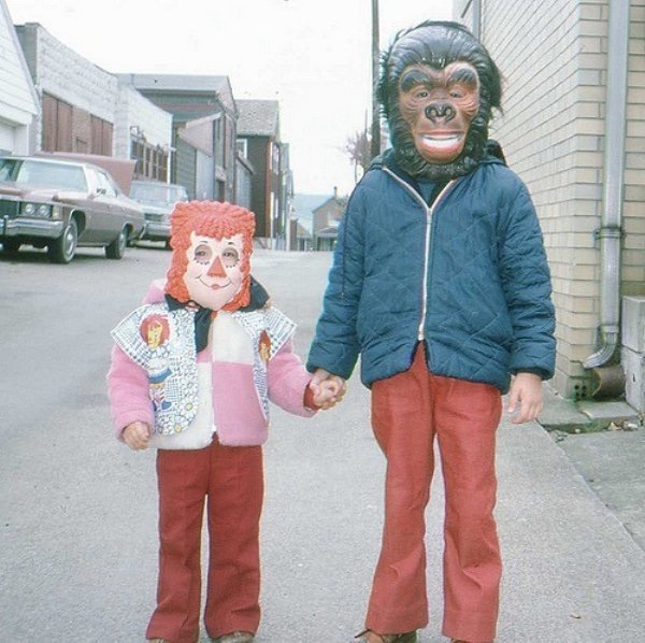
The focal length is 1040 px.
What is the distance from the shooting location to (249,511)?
3.13m

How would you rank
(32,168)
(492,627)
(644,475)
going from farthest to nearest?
(32,168) → (644,475) → (492,627)

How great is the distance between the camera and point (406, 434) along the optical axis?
10.1ft

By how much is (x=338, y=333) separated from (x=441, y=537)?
154 cm

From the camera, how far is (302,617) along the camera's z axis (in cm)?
351

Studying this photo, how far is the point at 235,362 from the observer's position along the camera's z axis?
3.09 meters

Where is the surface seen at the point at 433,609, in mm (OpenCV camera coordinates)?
(381, 984, 3574)

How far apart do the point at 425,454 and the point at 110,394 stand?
0.94 metres

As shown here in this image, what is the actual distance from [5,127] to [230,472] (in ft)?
64.1

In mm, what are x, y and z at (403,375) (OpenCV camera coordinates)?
(238, 159, 3064)

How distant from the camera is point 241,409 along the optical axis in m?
3.07

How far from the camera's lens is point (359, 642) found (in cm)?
333

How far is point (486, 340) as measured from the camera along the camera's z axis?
3.01 metres

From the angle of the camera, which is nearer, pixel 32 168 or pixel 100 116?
pixel 32 168

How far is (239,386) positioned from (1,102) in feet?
60.7

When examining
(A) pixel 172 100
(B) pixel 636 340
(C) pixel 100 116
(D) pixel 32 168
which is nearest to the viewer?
(B) pixel 636 340

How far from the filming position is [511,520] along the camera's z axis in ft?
15.0

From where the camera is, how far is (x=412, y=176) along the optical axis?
312cm

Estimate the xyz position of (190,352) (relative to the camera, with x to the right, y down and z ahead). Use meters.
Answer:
(-0.39, 0.09, 3.06)

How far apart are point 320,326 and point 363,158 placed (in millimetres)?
23213

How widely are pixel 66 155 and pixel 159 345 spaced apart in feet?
64.7

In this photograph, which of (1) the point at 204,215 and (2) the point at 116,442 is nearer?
(1) the point at 204,215

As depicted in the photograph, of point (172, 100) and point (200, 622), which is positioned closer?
point (200, 622)
